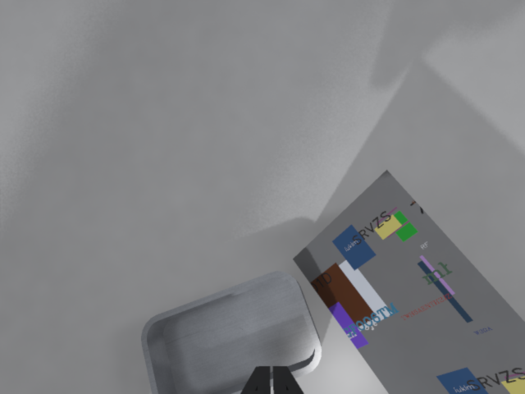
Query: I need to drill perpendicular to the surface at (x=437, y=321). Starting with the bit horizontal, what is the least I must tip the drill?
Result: around 41 deg
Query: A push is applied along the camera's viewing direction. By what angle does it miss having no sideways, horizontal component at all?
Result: around 18 deg
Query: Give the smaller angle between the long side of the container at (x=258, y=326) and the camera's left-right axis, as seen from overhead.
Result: around 19 deg
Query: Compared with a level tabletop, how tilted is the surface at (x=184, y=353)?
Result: around 0 deg
